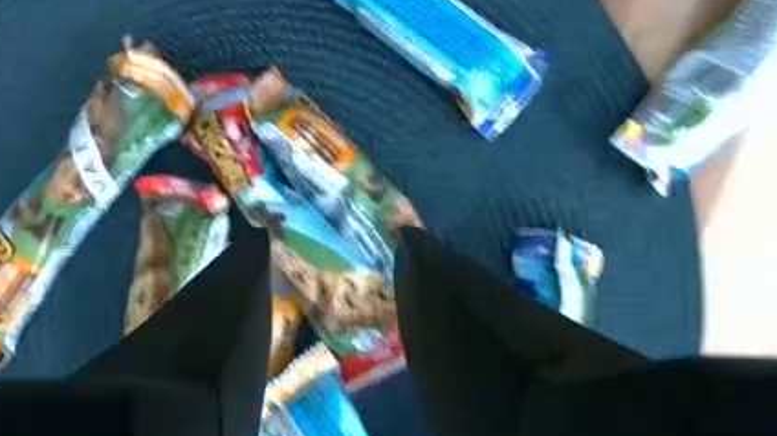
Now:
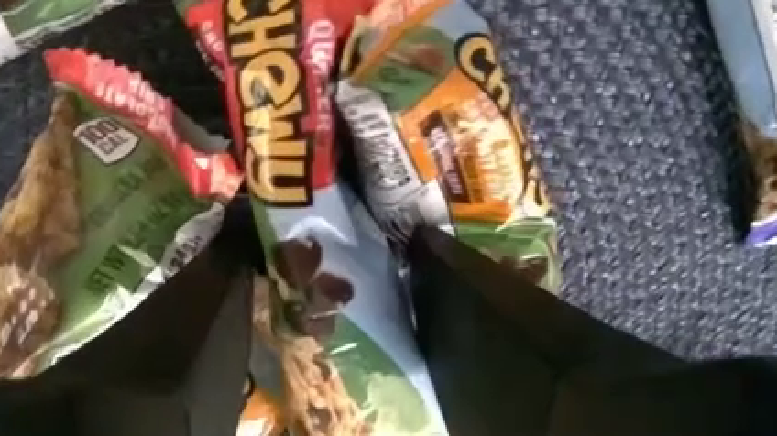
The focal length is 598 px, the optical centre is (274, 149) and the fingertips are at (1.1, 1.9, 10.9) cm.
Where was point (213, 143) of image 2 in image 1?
[210, 188]
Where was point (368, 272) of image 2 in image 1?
[292, 205]
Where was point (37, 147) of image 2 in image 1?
[143, 223]
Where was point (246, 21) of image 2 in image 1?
[202, 131]
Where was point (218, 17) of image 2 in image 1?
[193, 135]
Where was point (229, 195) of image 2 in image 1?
[225, 207]
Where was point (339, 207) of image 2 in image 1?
[266, 184]
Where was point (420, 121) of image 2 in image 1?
[290, 125]
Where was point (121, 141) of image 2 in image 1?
[176, 206]
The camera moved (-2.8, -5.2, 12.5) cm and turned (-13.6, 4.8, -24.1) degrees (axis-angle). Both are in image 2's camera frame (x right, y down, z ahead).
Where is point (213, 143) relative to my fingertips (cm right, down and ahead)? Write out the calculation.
In image 1: (210, 188)
Lens distortion: small
With the camera's turn undone = (210, 188) rotated by (13.6, -4.8, 24.1) degrees = (178, 7)
Parallax in y = 7 - 143 = -136 px
Pixels from centre = 7 - 149 = -142 px
Depth = (focal length · move down - pixels from centre · move ahead) / parallax = (598 · (-5.2) - (-142) · 12.5) / (-136) = (-3109.6 - (-1775)) / (-136) = -1334.6 / (-136) = 9.8 cm
Right of the camera = (x - centre x) · depth / focal length = (213 - 274) · 9.8 / 598 = -1.0 cm
Down from the camera = (y - centre y) · depth / focal length = (143 - 149) · 9.8 / 598 = -0.1 cm
From the fingertips = (right, down, depth) - fingertips = (-1.0, -0.1, 9.8) - (1.1, 1.9, 10.9) = (-2.1, -2.0, -1.1) cm
Between the fingers? no
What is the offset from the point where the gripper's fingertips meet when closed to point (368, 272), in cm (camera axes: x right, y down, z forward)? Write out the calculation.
In image 1: (292, 205)
Lens distortion: small
With the camera's turn undone = (292, 205) rotated by (13.6, -4.8, 24.1) degrees = (248, 58)
Parallax in y = 58 - 272 = -214 px
Pixels from centre = 58 - 149 = -91 px
Depth = (focal length · move down - pixels from centre · move ahead) / parallax = (598 · (-5.2) - (-91) · 12.5) / (-214) = (-3109.6 - (-1137.5)) / (-214) = -1972.1 / (-214) = 9.2 cm
Right of the camera = (x - centre x) · depth / focal length = (368 - 274) · 9.2 / 598 = 1.4 cm
Down from the camera = (y - centre y) · depth / focal length = (272 - 149) · 9.2 / 598 = 1.9 cm
From the fingertips = (right, down, depth) - fingertips = (1.4, 1.9, 9.2) - (1.1, 1.9, 10.9) = (0.3, 0.0, -1.7) cm
Between the fingers? yes
